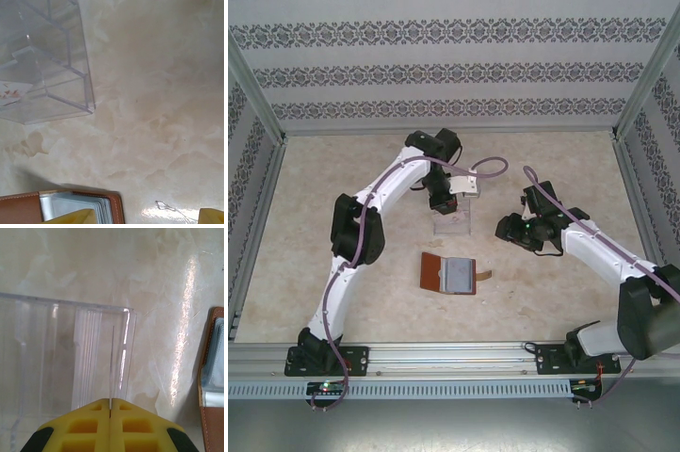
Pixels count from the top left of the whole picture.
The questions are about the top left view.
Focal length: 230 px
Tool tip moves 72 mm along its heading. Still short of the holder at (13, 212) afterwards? yes
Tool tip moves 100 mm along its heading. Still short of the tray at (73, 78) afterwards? yes
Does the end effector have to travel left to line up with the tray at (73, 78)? yes
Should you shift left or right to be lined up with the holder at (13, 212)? left
